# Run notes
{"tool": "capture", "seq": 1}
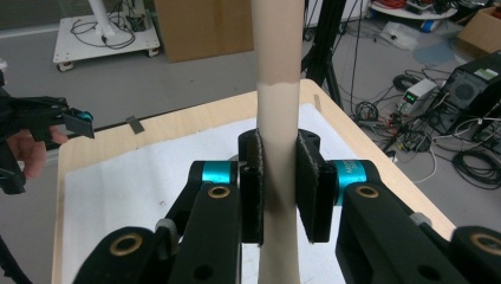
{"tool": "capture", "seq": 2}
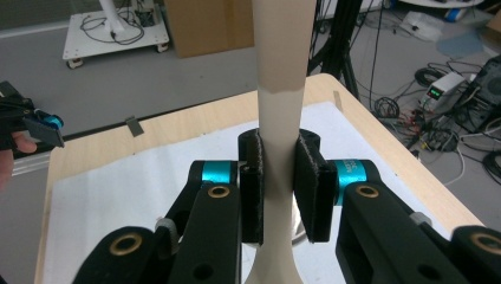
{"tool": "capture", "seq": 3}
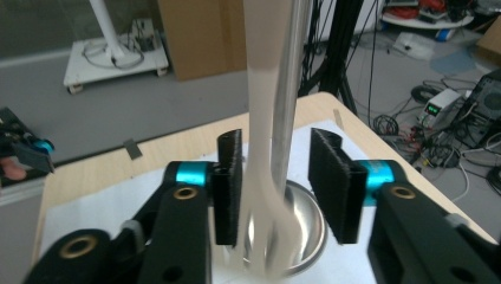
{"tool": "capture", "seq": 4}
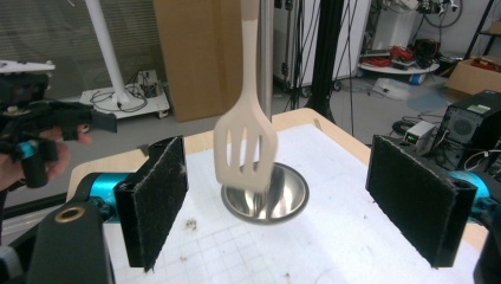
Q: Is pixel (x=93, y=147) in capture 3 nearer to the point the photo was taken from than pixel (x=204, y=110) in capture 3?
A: Yes
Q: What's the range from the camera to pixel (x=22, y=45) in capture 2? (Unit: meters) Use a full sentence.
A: Judging by eye, pixel (x=22, y=45) in capture 2 is 1.856 m from the camera.
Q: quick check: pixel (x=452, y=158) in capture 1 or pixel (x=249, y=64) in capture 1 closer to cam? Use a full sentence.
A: Between pixel (x=452, y=158) in capture 1 and pixel (x=249, y=64) in capture 1, the one closer to the camera is pixel (x=452, y=158) in capture 1.
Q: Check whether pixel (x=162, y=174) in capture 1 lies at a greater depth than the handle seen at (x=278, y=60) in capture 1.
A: Yes
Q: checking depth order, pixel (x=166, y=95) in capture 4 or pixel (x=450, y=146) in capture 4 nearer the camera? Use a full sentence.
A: Of pixel (x=166, y=95) in capture 4 and pixel (x=450, y=146) in capture 4, the one in front from the camera's view is pixel (x=450, y=146) in capture 4.
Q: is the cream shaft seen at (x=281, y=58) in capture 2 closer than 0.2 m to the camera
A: Yes
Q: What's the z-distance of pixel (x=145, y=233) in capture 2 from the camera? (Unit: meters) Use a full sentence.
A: Looking through the camera, pixel (x=145, y=233) in capture 2 is about 0.057 m away.
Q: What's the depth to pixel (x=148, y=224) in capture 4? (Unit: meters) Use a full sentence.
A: Seen from the camera, pixel (x=148, y=224) in capture 4 lies at a depth of 0.071 m.
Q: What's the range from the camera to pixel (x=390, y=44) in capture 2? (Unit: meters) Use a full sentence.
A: From the lens, pixel (x=390, y=44) in capture 2 is about 1.930 m away.
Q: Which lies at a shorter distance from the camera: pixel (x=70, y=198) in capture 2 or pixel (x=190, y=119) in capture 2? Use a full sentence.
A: Between pixel (x=190, y=119) in capture 2 and pixel (x=70, y=198) in capture 2, the nearer to the camera turns out to be pixel (x=70, y=198) in capture 2.
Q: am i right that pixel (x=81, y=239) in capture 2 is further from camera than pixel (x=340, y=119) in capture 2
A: No
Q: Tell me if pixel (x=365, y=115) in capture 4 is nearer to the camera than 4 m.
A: Yes
